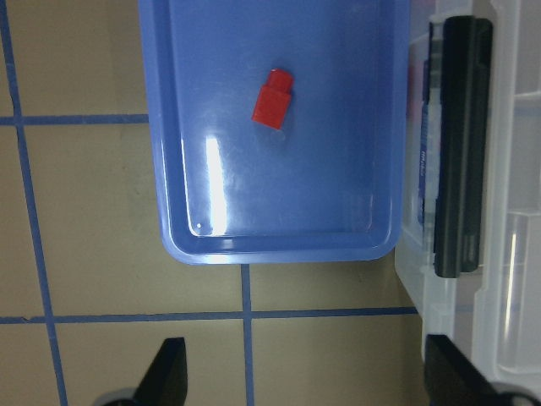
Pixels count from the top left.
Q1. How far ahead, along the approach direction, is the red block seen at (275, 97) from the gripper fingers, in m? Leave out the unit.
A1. 0.253

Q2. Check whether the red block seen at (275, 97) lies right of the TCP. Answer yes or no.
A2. No.

